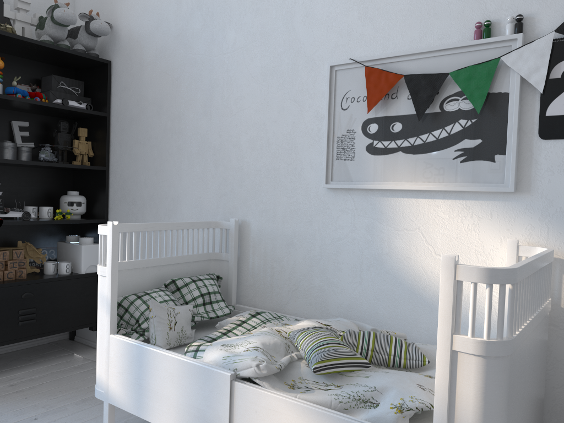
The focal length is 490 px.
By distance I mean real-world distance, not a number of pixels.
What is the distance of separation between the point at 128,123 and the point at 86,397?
4.70ft

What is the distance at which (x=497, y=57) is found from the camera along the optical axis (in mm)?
1560

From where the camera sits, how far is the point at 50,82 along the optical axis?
8.92 feet

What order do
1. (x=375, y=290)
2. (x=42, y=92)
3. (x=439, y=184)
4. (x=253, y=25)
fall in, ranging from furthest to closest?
(x=42, y=92), (x=253, y=25), (x=375, y=290), (x=439, y=184)

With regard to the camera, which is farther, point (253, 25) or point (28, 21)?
point (28, 21)

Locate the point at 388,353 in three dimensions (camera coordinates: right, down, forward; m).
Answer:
(0.31, 0.40, 1.41)

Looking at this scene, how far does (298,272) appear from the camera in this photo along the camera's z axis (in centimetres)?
205

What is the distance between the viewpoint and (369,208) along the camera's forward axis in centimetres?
186

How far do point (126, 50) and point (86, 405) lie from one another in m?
1.84

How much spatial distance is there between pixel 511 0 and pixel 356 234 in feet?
3.08

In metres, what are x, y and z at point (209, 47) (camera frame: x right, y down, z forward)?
(-0.35, -0.81, 2.34)

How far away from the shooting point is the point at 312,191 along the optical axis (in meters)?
2.01

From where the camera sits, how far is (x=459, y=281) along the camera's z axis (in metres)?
1.00

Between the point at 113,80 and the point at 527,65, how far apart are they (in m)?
2.17

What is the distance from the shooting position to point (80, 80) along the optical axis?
2.94 meters

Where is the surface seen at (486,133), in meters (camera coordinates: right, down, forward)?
(0.66, -0.27, 1.58)

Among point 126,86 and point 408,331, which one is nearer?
point 408,331

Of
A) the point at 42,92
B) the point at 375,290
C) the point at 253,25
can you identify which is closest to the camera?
the point at 375,290

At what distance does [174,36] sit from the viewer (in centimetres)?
248

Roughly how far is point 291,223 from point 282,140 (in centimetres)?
36

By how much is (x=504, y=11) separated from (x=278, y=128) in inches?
37.4

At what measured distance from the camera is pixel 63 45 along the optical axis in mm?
2605
